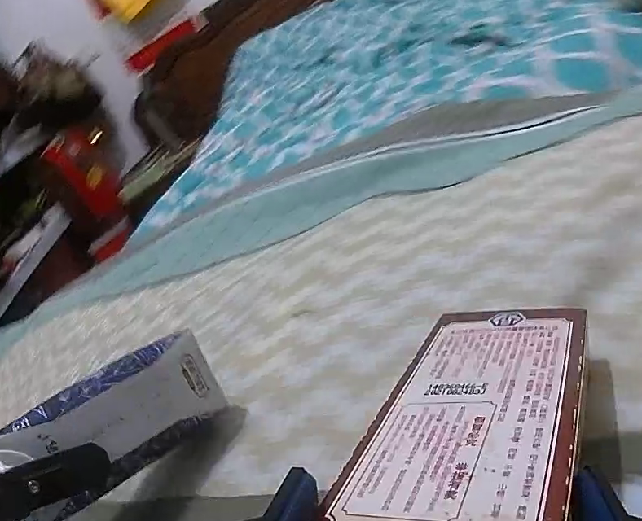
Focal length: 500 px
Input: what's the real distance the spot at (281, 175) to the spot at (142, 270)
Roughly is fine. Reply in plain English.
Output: About 8 inches apart.
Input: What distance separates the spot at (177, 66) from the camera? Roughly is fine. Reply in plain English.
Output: Around 82 inches.
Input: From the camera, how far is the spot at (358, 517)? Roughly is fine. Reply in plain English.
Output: About 4 inches from the camera.
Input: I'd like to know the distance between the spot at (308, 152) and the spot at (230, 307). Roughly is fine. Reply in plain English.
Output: They're about 16 inches apart.
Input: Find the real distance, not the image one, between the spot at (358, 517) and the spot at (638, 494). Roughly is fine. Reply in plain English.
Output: It's about 4 inches.
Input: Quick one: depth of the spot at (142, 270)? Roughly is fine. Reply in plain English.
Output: 22 inches or so.
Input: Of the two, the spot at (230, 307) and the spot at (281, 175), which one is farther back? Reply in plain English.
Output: The more distant is the spot at (281, 175).
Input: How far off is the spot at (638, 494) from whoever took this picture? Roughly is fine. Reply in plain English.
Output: About 5 inches.
